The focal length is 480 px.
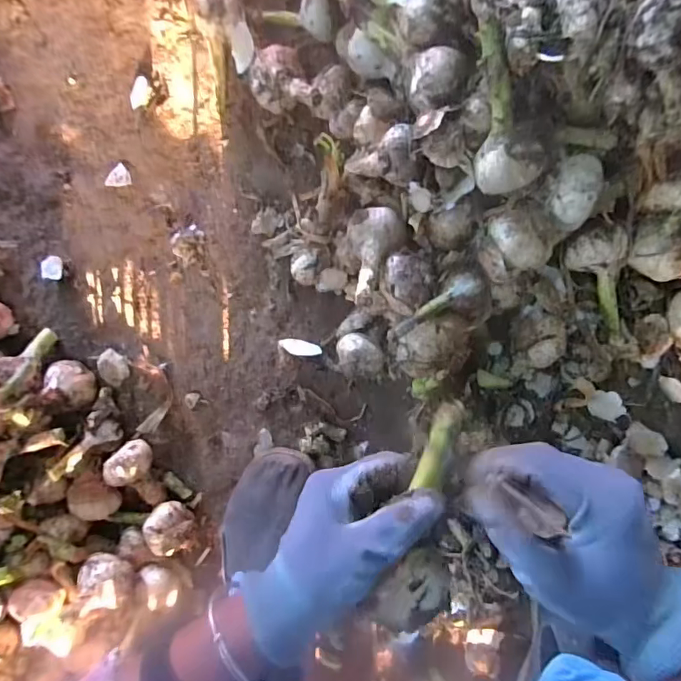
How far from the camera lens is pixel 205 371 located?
0.517 m

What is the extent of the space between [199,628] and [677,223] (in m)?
0.462

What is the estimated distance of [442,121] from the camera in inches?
15.16

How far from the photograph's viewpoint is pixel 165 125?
20.71 inches

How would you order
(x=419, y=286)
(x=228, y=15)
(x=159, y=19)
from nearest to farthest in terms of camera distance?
(x=419, y=286), (x=228, y=15), (x=159, y=19)

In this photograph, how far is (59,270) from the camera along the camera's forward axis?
20.77 inches

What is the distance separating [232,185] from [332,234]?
13.6 centimetres

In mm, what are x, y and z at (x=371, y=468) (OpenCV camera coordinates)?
(17, 75, 275)

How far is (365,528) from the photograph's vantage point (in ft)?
0.825

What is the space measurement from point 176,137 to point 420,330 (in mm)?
337

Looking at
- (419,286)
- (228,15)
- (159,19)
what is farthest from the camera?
(159,19)

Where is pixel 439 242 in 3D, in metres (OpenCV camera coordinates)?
(0.084, -0.082, 0.425)

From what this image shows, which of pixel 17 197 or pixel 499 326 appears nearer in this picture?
pixel 499 326

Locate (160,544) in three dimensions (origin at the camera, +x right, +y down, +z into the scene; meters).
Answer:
(-0.190, 0.216, 0.489)

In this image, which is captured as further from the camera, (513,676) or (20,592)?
(513,676)

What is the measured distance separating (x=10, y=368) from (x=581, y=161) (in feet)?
1.850

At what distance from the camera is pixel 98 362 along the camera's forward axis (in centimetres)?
53.3

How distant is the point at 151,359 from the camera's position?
52.3cm

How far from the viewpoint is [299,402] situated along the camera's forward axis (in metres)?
0.509

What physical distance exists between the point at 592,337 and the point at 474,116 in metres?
0.220

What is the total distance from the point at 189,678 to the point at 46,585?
0.303m

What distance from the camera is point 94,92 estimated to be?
1.761ft
